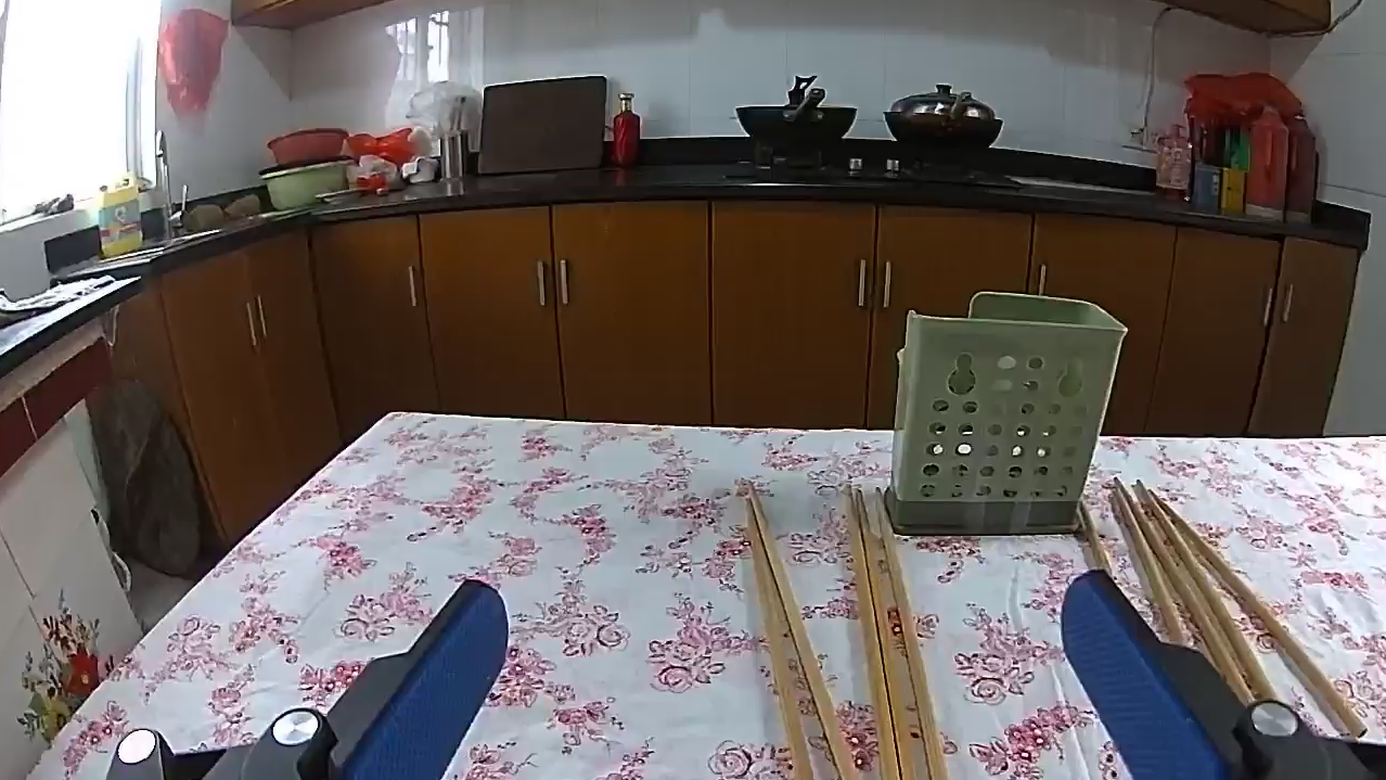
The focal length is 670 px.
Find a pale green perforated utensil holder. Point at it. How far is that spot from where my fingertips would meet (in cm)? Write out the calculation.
Where the fingertips would meet: pixel (784, 565), depth ≈ 13.1 cm
Pale green perforated utensil holder: pixel (1001, 393), depth ≈ 36.9 cm
Forward = object depth - fingertip depth = 36.9 - 13.1 = 23.8 cm
Right of the fingertips ≈ 12.3 cm
Down from the fingertips ≈ -3.3 cm
Straight-line distance = sqrt(forward^2 + right^2 + down^2) = sqrt(23.8^2 + 12.3^2 + (-3.3)^2) = 27.0 cm
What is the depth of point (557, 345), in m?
1.554
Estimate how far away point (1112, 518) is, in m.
0.420
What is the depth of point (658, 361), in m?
1.571
